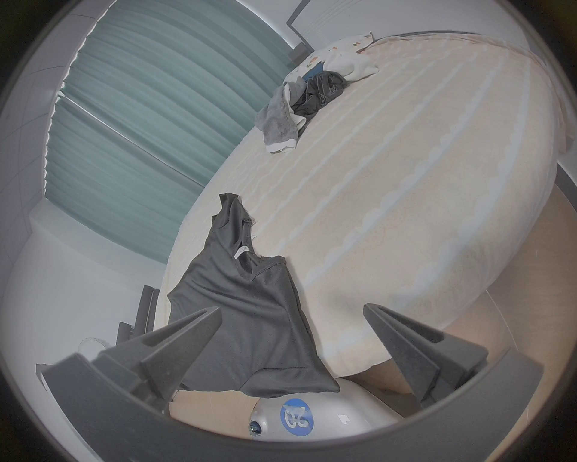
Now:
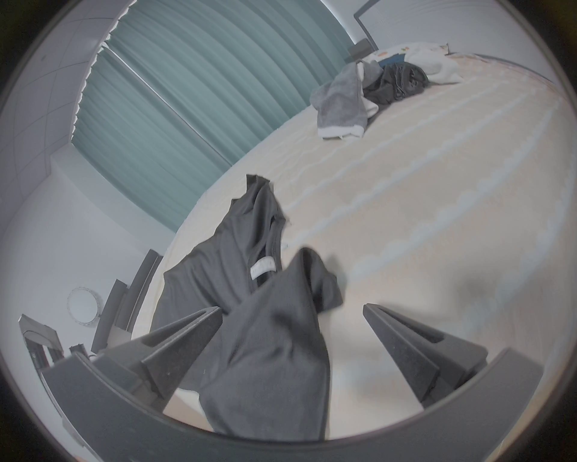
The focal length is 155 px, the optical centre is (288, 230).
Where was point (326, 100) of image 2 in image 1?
[266, 124]
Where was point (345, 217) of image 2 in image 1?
[284, 208]
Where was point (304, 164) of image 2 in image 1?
[259, 177]
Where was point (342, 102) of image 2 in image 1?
[277, 123]
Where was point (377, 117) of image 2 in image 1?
[306, 127]
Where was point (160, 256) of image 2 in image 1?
[157, 289]
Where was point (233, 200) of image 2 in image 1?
[213, 217]
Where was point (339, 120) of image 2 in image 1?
[277, 138]
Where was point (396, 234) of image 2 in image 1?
[309, 209]
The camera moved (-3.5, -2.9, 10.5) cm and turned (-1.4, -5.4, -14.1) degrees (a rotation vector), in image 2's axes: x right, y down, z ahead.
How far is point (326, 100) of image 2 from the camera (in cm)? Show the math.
Same point in image 1: (266, 124)
Lens distortion: too large to triangulate
Estimated depth ≈ 27.4 cm
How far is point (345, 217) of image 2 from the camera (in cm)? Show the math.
Same point in image 1: (284, 208)
Lens distortion: small
With the camera's turn undone = (284, 208) rotated by (1.4, 5.4, 14.1) degrees = (304, 206)
Shift in x = 304 - 345 = -41 px
Pixels from centre = 304 - 288 = 16 px
Depth = (focal length * move right - pixels from centre * move ahead) / shift = (155 * (-3.5) - 16 * 10.5) / (-41) = (-542.5 - 168) / (-41) = -710.5 / (-41) = 17.3 cm
